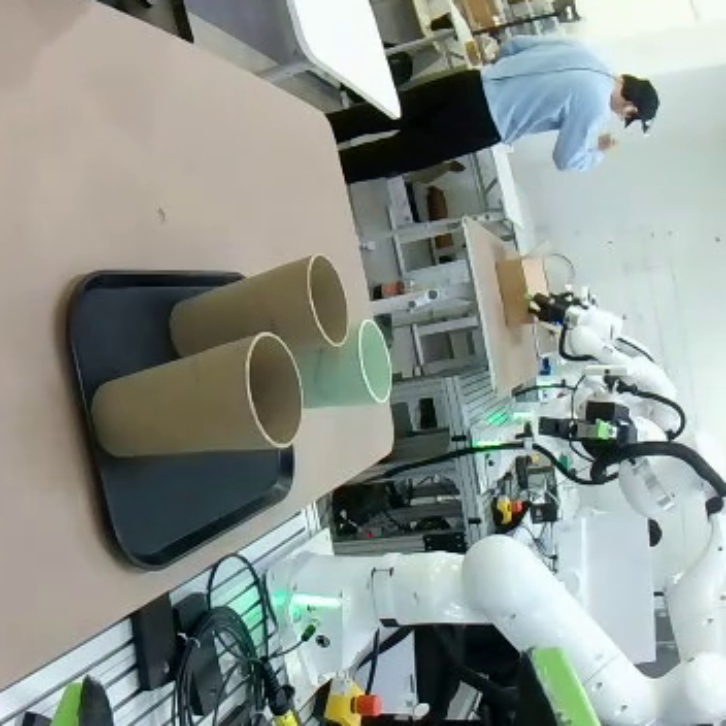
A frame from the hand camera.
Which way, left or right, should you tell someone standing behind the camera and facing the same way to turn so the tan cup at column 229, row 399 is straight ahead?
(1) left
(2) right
(1)
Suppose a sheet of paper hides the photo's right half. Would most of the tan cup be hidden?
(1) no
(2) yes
(1)
